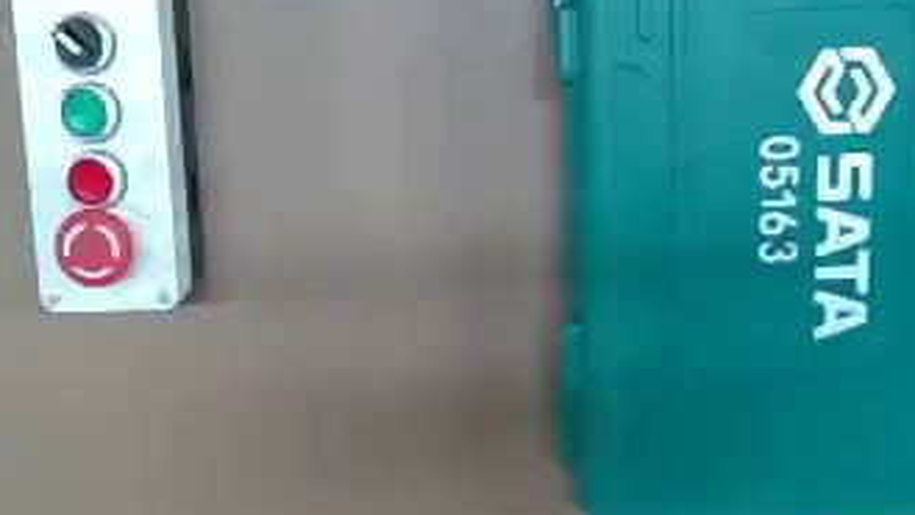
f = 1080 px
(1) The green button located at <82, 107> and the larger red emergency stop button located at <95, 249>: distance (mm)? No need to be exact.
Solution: 69 mm
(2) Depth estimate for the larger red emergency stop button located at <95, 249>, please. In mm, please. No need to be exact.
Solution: 527 mm
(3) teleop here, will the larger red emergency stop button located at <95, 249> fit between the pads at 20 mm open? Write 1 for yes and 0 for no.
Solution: 0
